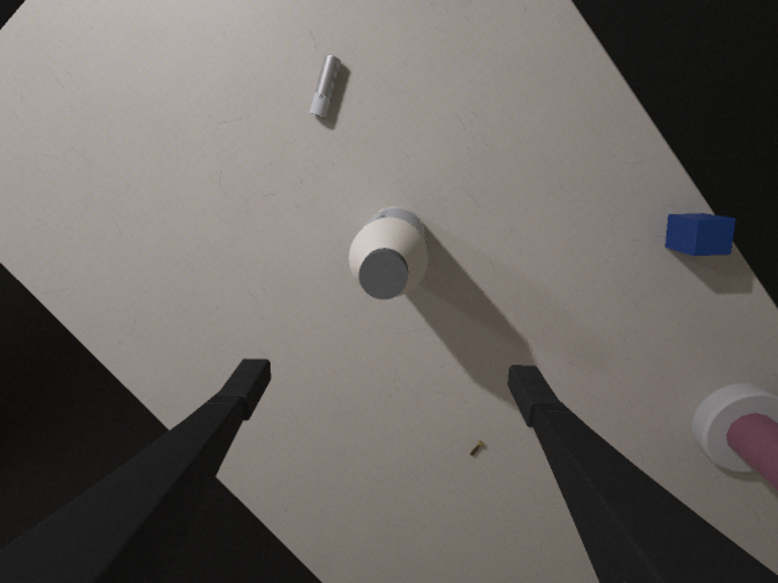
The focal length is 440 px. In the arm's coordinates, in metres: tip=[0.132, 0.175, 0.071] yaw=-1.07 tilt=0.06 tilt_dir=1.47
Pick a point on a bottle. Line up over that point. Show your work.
Bottle: pixel (384, 261)
Spot straight below the gripper: (401, 283)
Gap right in the image: about -0.010 m
Gap up in the image: about 0.012 m
Image right, in the arm's axes = (cos(yaw), sin(yaw)) = (cos(-1.07), sin(-1.07)) = (0.480, -0.877)
Image up, in the arm's axes = (-sin(yaw), cos(yaw)) = (0.877, 0.480)
Move = gap right * image right + gap up * image up = -0.010 * (0.480, -0.877) + 0.012 * (0.877, 0.480) = (0.006, 0.015) m
New position = tip + move = (0.132, 0.175) + (0.006, 0.015) = (0.138, 0.190) m
Length of the move = sqrt(0.006^2 + 0.015^2) = 0.016 m
Lined up before the move (within 0.02 m)? 0.016 < 0.02, so yes
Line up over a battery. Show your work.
Battery: pixel (325, 85)
Spot straight below the gripper: (401, 283)
Gap right in the image: about -0.074 m
Gap up in the image: about 0.135 m
Image right, in the arm's axes = (cos(yaw), sin(yaw)) = (cos(-1.07), sin(-1.07)) = (0.480, -0.877)
Image up, in the arm's axes = (-sin(yaw), cos(yaw)) = (0.877, 0.480)
Move = gap right * image right + gap up * image up = -0.074 * (0.480, -0.877) + 0.135 * (0.877, 0.480) = (0.083, 0.130) m
New position = tip + move = (0.132, 0.175) + (0.083, 0.130) = (0.215, 0.305) m
Length of the move = sqrt(0.083^2 + 0.130^2) = 0.154 m
Lined up before the move (within 0.02 m)? 0.154 >= 0.02, so no
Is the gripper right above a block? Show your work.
Block: pixel (700, 233)
Spot straight below the gripper: (401, 283)
Gap right in the image: about 0.244 m
Gap up in the image: about 0.021 m
Image right, in the arm's axes = (cos(yaw), sin(yaw)) = (cos(-1.07), sin(-1.07)) = (0.480, -0.877)
Image up, in the arm's axes = (-sin(yaw), cos(yaw)) = (0.877, 0.480)
Move = gap right * image right + gap up * image up = 0.244 * (0.480, -0.877) + 0.021 * (0.877, 0.480) = (0.136, -0.204) m
New position = tip + move = (0.132, 0.175) + (0.136, -0.204) = (0.268, -0.029) m
Length of the move = sqrt(0.136^2 + (-0.204)^2) = 0.245 m
Lined up (within 0.02 m)? 0.245 >= 0.02, so no
